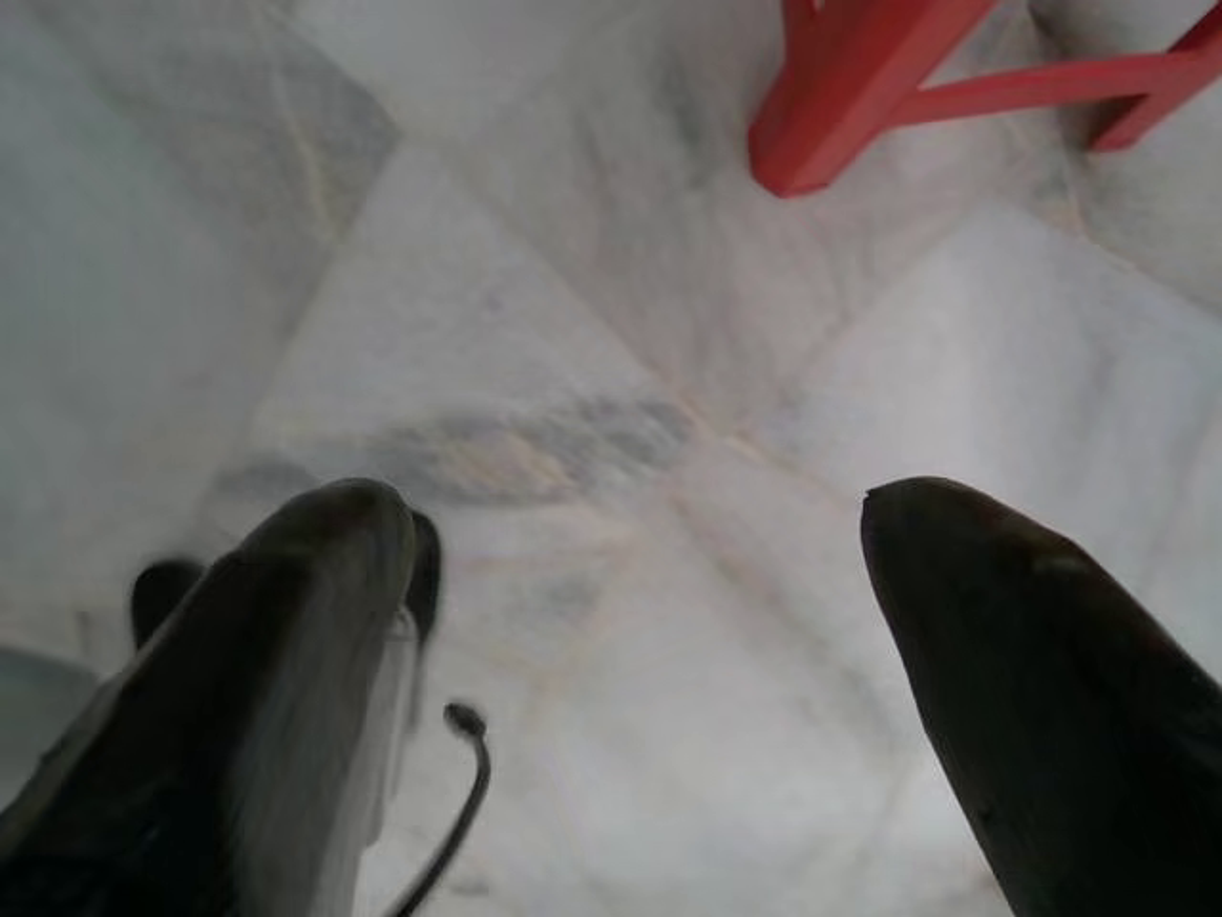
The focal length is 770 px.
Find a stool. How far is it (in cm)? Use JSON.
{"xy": [858, 86], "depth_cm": 47.7}
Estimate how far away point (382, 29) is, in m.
0.62
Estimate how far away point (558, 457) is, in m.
0.64
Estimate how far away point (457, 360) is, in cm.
63.0
